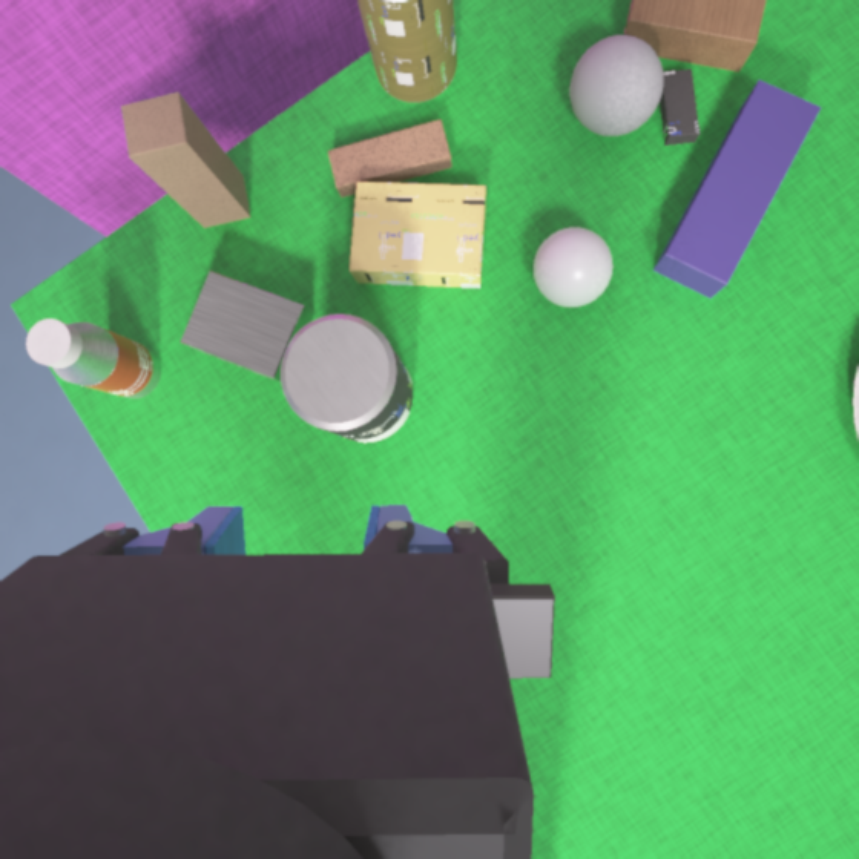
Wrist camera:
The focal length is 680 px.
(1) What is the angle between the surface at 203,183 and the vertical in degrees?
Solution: 0°.
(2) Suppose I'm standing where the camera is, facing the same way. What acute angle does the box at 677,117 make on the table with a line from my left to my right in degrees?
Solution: 85°.
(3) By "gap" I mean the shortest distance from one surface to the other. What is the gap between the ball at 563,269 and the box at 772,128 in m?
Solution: 0.036 m.
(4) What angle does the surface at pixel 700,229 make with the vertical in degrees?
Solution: 90°.
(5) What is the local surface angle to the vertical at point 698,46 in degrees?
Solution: 0°.
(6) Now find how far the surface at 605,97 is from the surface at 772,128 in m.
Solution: 0.124 m.
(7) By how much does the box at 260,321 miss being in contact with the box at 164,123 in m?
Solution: 0.049 m.
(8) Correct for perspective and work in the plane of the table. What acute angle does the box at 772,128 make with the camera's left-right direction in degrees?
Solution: 61°.
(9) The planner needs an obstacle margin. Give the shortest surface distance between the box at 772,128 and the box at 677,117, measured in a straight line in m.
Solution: 0.018 m.
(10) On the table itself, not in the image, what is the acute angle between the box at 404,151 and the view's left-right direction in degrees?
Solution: 14°.
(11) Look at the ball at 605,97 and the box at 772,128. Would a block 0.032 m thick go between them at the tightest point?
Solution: Yep.
